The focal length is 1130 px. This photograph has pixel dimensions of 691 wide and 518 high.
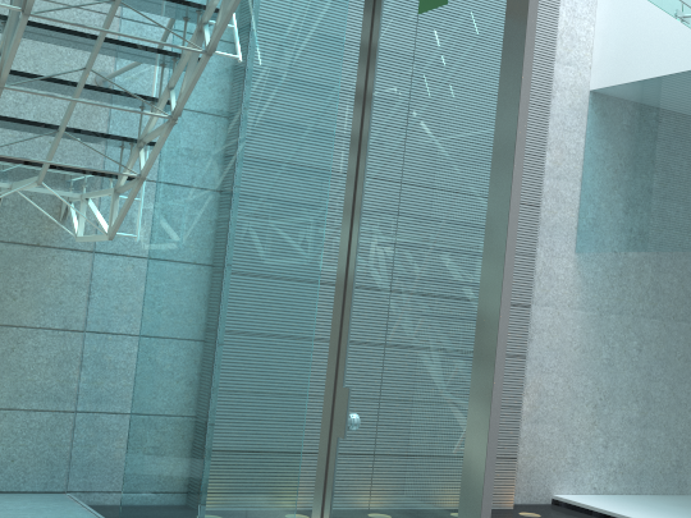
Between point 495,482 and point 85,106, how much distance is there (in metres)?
3.19

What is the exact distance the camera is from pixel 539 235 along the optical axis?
23.5 ft

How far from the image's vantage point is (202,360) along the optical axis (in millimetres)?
4299

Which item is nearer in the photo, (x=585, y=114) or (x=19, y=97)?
(x=19, y=97)

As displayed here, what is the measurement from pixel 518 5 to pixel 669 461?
18.7ft

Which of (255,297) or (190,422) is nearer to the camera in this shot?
(255,297)

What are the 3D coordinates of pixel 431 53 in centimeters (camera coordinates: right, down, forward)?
(23, -55, 301)

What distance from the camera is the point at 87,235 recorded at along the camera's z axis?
533 centimetres

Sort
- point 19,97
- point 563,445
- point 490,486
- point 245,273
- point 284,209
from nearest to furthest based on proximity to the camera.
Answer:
point 490,486 → point 284,209 → point 245,273 → point 19,97 → point 563,445

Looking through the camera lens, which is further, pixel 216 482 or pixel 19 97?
pixel 19 97

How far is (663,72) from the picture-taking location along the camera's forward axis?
6.71m

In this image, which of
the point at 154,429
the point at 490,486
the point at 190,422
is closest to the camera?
the point at 490,486

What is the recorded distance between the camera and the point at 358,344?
3.19 metres

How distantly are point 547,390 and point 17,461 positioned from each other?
3.24 meters

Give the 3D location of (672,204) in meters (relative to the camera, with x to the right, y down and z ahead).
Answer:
(1.92, -0.32, 6.52)

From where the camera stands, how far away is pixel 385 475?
2.97m

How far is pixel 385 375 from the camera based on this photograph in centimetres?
304

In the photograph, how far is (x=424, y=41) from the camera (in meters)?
3.06

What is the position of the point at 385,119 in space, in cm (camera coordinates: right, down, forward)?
(11, -39, 320)

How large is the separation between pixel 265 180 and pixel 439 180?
1176 millimetres

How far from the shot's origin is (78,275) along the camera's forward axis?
19.2ft

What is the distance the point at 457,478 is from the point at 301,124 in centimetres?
149

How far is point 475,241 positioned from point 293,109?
1277 millimetres
